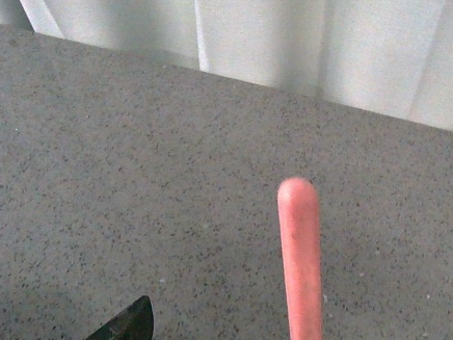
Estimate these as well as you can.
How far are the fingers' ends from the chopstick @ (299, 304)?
From the end effector fingertips to the chopstick @ (299, 304) it is 0.011 metres.

